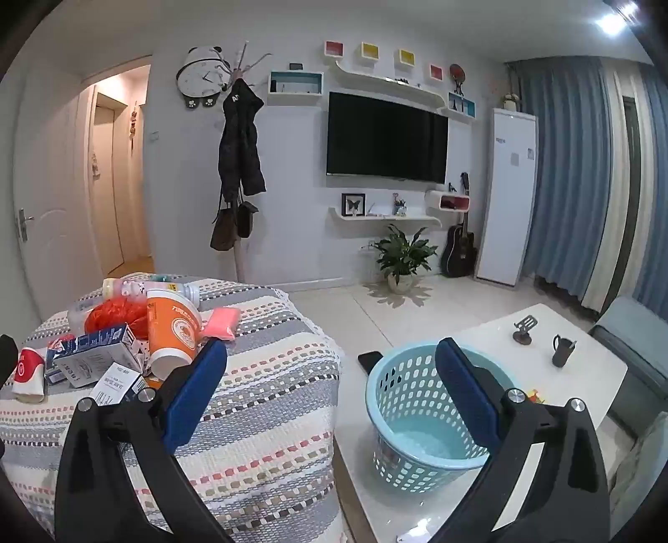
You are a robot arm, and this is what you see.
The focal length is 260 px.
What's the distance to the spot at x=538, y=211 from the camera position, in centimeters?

194.9

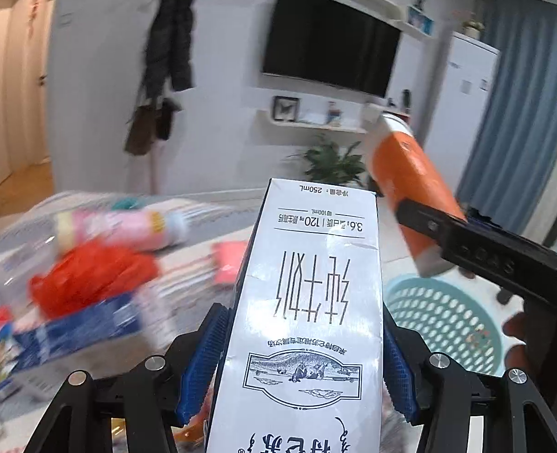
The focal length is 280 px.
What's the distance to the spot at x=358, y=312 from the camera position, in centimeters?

9.5

